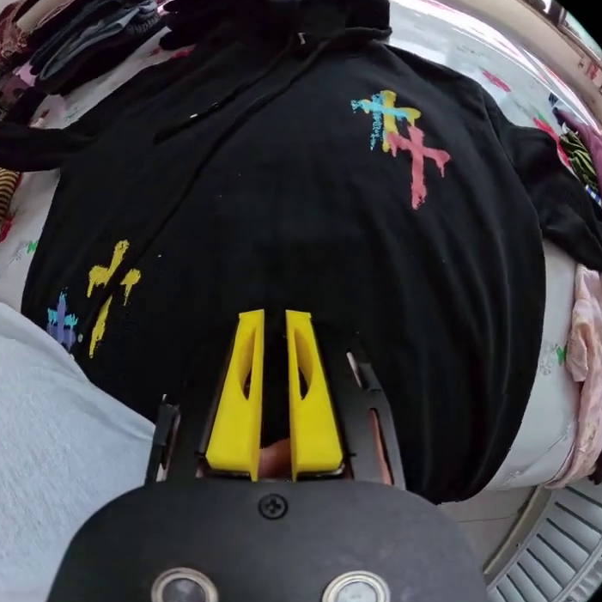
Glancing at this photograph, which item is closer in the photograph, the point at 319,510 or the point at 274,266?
the point at 319,510

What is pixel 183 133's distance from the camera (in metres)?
0.22

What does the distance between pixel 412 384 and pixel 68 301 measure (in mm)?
343

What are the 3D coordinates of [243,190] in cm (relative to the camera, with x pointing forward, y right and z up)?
(19.9, -4.9, 10.0)

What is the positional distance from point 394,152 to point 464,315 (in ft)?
0.54

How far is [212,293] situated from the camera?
0.18 meters

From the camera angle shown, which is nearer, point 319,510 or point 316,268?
point 319,510

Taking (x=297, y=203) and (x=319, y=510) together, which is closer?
(x=319, y=510)

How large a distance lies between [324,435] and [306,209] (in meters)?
0.17

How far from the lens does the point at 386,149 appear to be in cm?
20.8

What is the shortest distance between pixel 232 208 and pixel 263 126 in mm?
109

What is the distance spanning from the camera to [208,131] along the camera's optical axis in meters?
0.21

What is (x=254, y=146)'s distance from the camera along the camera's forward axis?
210 millimetres

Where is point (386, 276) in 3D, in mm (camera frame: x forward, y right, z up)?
(181, 66, 19)

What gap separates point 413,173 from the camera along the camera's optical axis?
0.20m

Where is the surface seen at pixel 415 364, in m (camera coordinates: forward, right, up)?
(0.165, 0.086, -0.045)

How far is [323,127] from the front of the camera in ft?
0.70

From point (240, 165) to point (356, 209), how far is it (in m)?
0.12

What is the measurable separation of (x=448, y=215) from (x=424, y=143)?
90mm

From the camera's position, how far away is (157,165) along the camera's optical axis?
208 mm

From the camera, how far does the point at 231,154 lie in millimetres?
209
